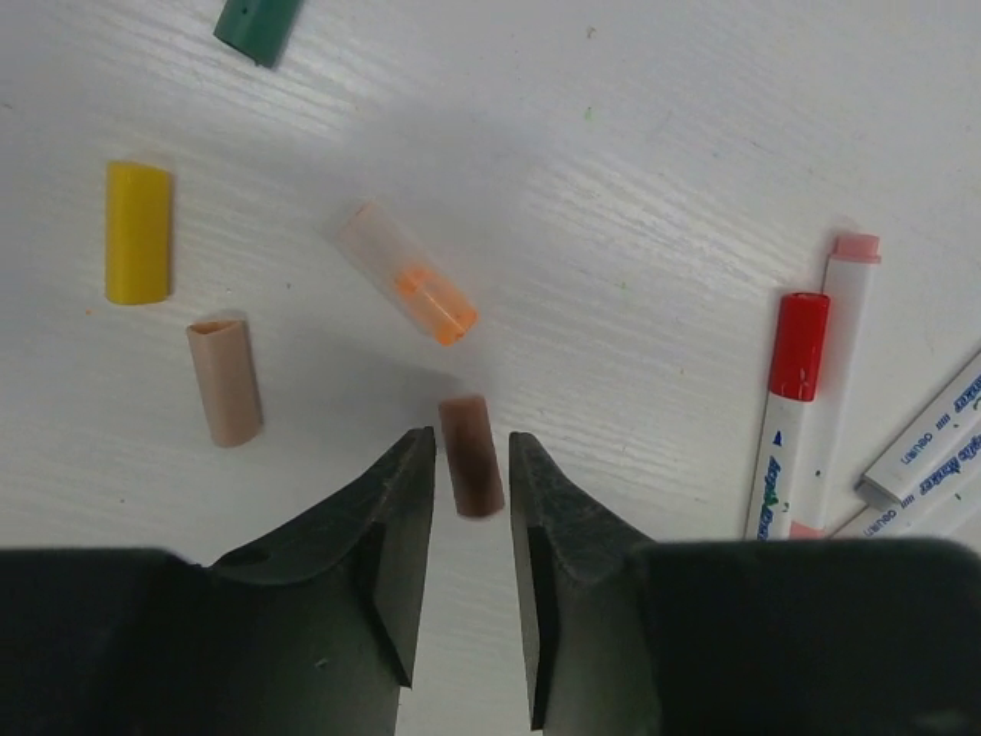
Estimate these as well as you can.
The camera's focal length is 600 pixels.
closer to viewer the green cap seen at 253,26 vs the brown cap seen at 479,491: the green cap
